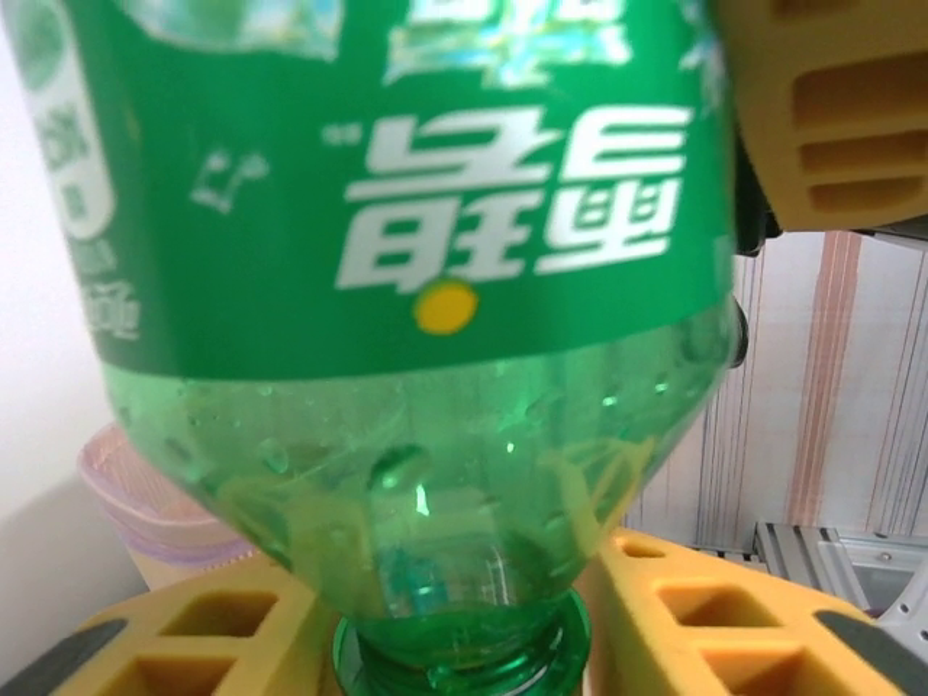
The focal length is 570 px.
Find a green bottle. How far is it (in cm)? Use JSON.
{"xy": [400, 247], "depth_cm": 4.6}
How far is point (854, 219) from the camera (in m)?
0.067
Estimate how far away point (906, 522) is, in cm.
67.5
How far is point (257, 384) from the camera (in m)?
0.050
